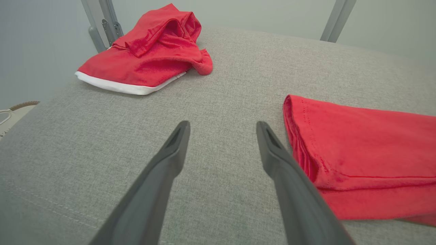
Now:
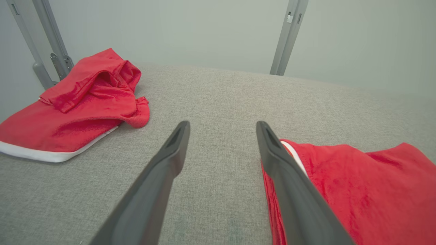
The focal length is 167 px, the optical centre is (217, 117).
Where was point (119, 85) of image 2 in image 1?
[184, 36]
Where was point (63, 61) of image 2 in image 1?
[113, 27]
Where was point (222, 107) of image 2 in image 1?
[281, 64]
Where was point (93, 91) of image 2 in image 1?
[162, 39]
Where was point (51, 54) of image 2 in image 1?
[103, 20]
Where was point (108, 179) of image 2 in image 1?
[185, 112]
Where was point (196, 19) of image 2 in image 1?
out of view
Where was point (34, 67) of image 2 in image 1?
[89, 31]
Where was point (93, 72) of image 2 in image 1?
[164, 20]
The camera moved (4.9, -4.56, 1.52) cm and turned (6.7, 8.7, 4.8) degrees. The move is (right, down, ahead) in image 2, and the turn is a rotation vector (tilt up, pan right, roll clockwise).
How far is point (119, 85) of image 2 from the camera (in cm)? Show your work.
In image 1: (184, 36)
Lens distortion: small
Without the rotation = (184, 36) rotated by (-6.7, -8.7, -4.8) degrees = (153, 60)
Parallax in x = 153 - 119 = 34 px
Pixels from centre = 153 - 217 = -64 px
Depth = (focal length * move right - pixels from centre * move ahead) / parallax = (167 * 4.9 - (-64) * 1.52) / 34 = (818.3 - (-97.28)) / 34 = 915.58 / 34 = 26.9 cm
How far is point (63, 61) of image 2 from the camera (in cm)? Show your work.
In image 1: (113, 27)
Lens distortion: too large to triangulate
Depth by eye ≈ 77.2 cm
